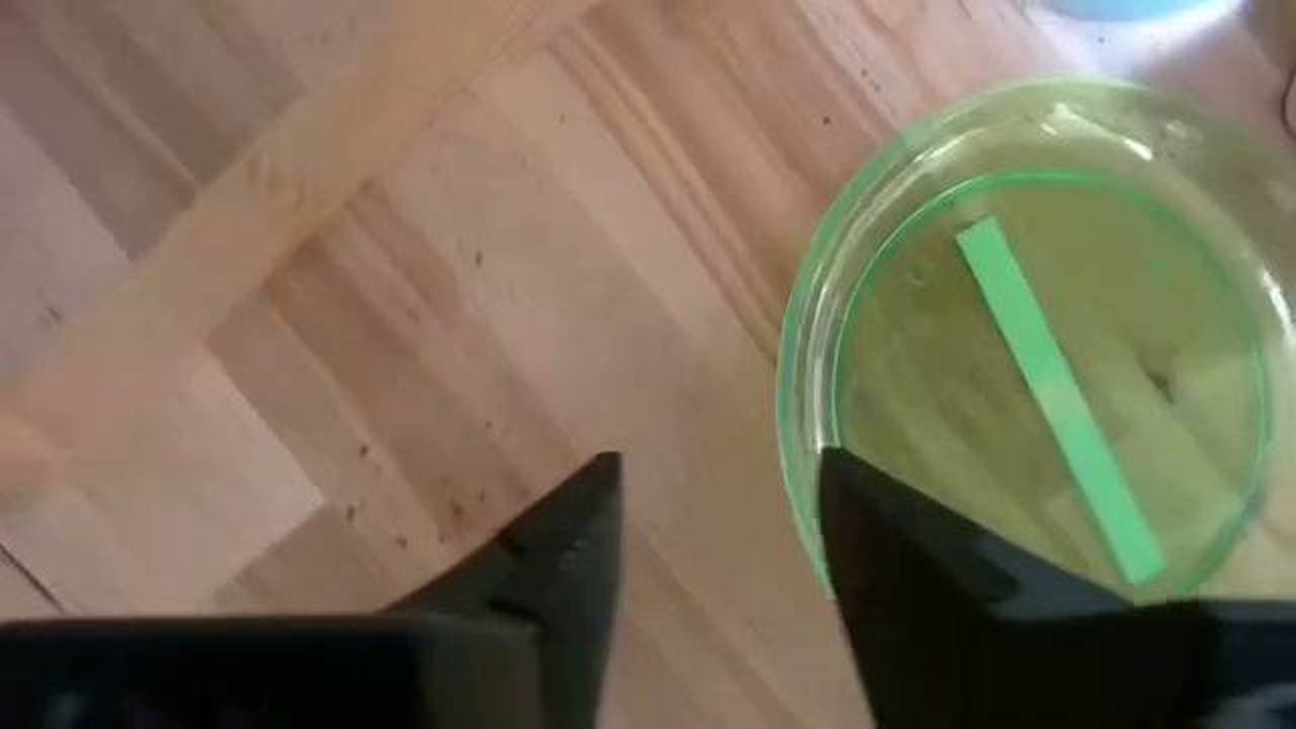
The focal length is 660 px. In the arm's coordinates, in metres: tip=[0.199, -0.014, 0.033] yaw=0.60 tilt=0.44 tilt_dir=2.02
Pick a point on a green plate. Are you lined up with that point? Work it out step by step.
Green plate: pixel (1054, 347)
Going straight down, the gripper lands at: (689, 457)
Offset right in the picture: about 0.098 m
Offset up in the picture: about 0.028 m
Picture right, in the arm's axes = (cos(yaw), sin(yaw)) = (cos(0.60), sin(0.60)) = (0.825, 0.565)
Picture up, in the arm's axes = (-sin(yaw), cos(yaw)) = (-0.565, 0.825)
Move = offset right * picture right + offset up * picture up = 0.098 * (0.825, 0.565) + 0.028 * (-0.565, 0.825) = (0.065, 0.078) m
Target = tip + move = (0.199, -0.014) + (0.065, 0.078) = (0.264, 0.064) m
Distance to move = sqrt(0.065^2 + 0.078^2) = 0.102 m
Lined up (within 0.02 m)? 0.102 >= 0.02, so no
